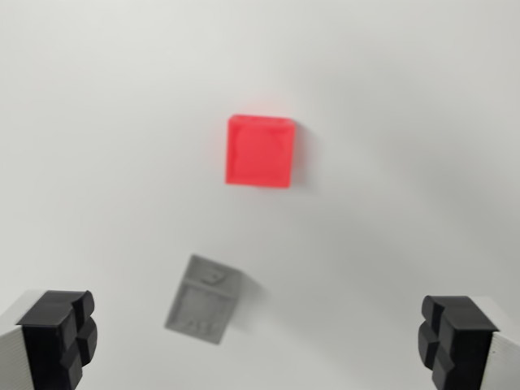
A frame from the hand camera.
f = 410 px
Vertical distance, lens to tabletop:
38.5 centimeters
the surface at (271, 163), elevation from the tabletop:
5.1 centimeters
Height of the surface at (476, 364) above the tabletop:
30.8 centimeters
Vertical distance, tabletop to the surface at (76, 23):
0.0 centimeters
